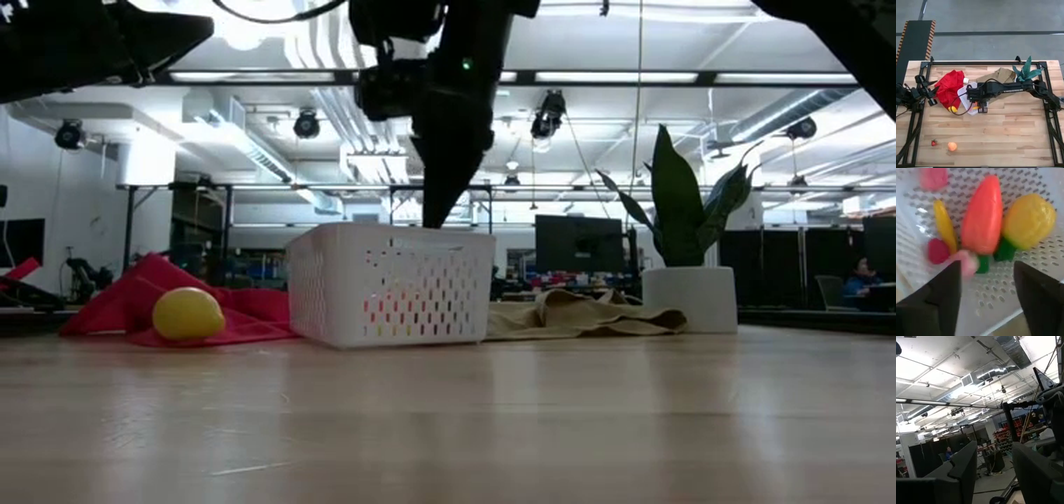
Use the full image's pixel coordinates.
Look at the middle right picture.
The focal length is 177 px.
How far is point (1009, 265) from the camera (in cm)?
18.4
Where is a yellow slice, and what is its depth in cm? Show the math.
Pixel: (945, 225)
Edges: (935, 200), (954, 253)
Span in pixels = sqrt((954 - 935)**2 + (253 - 200)**2) = 56 px
Actual span ~ 5.7 cm
Distance = focal length * actual span / span in pixels = 177 * 5.7 / 56 = 18.0 cm
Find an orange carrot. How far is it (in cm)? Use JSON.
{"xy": [982, 217], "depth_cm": 16.2}
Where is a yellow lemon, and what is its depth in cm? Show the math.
Pixel: (1029, 221)
Edges: (1010, 243), (1045, 201)
Span in pixels = sqrt((1045 - 1010)**2 + (243 - 201)**2) = 55 px
Actual span ~ 5.2 cm
Distance = focal length * actual span / span in pixels = 177 * 5.2 / 55 = 16.7 cm
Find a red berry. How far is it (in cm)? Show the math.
Pixel: (937, 249)
Edges: (938, 239), (938, 263)
Span in pixels = 263 - 239 = 24 px
Actual span ~ 2.5 cm
Distance = focal length * actual span / span in pixels = 177 * 2.5 / 24 = 18.4 cm
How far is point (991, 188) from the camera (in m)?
0.164
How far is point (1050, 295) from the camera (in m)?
0.064
